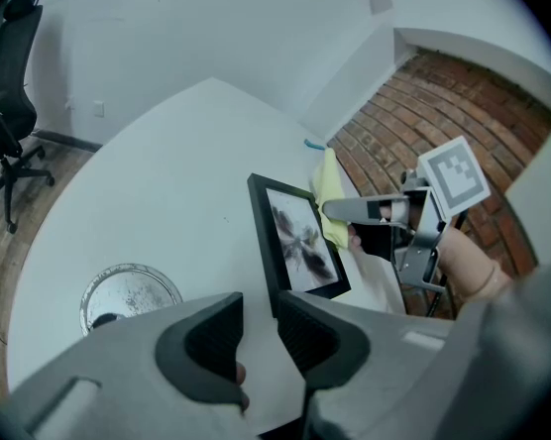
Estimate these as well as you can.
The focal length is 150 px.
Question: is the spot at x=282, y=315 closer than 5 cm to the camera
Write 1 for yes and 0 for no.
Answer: 0

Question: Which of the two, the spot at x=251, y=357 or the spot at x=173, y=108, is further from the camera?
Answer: spot at x=173, y=108

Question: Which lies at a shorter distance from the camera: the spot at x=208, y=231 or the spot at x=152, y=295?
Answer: spot at x=152, y=295

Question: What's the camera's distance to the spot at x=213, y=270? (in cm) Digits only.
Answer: 10.3

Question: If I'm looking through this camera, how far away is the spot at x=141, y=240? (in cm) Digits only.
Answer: 8.0

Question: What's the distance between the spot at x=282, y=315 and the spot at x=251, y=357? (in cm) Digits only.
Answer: 3.9

